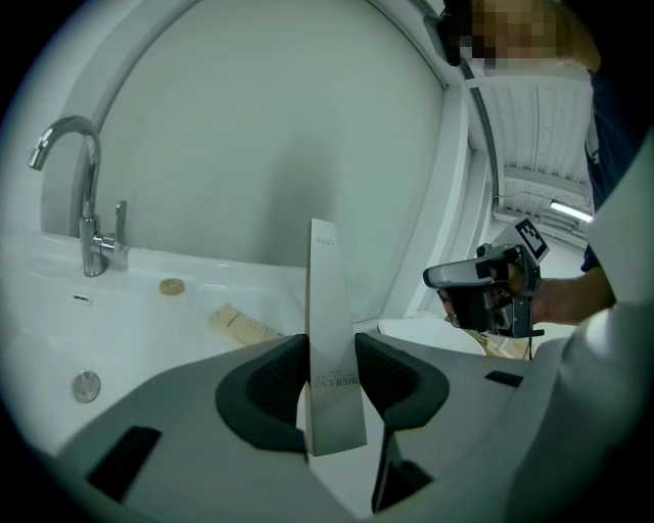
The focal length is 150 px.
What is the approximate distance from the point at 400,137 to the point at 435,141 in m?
0.495

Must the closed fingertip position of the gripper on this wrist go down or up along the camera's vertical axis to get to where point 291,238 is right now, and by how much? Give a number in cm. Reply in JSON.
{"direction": "up", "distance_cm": 13.3}

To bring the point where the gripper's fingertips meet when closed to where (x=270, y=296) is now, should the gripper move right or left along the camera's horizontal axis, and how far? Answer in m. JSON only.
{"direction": "left", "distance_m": 0.148}

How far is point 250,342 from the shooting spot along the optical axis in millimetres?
201

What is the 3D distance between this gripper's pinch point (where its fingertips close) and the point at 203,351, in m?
0.221

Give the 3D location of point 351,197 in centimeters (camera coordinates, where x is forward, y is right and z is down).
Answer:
(61.6, 9.5, -26.6)

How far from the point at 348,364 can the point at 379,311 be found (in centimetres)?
112.8

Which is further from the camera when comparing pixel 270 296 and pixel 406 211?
pixel 406 211

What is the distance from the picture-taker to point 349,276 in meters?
0.786

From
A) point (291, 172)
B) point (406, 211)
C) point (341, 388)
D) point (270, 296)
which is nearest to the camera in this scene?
point (341, 388)

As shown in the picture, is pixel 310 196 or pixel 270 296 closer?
pixel 270 296

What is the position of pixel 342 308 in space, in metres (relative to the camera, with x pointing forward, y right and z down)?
(0.109, 0.010, 0.035)

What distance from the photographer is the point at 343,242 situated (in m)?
0.677

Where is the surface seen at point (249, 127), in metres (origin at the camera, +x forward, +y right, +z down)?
(0.340, -0.232, -0.395)

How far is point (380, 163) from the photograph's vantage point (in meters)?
0.638

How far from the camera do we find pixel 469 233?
4.593ft

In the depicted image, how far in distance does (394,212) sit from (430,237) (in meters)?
0.337

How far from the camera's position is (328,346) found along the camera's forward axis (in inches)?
3.79

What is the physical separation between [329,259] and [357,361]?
0.264ft

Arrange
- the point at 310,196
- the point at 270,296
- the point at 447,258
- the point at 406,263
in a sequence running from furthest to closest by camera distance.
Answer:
1. the point at 447,258
2. the point at 406,263
3. the point at 310,196
4. the point at 270,296

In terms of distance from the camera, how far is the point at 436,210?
2.876 feet

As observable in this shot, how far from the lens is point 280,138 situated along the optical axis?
0.399 metres

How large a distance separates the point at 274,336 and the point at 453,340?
1.430 m

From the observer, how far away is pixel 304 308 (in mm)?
355

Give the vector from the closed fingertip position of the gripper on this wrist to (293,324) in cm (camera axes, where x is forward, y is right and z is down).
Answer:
(18.9, -7.9, 7.7)

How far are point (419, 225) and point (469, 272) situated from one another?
3.249 feet

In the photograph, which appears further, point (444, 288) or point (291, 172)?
point (291, 172)
